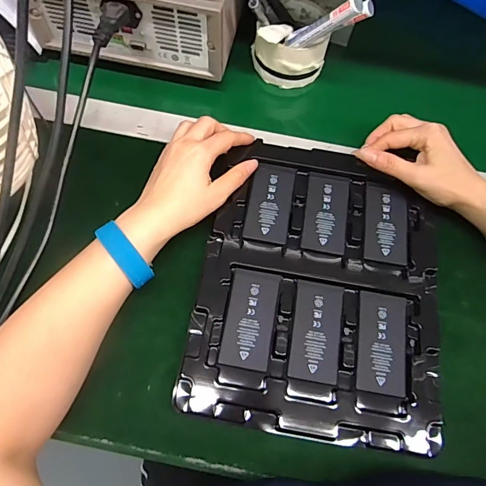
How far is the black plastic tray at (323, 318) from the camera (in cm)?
37.2
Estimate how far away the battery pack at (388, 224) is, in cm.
39.4
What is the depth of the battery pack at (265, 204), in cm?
39.8
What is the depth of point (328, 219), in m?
0.393
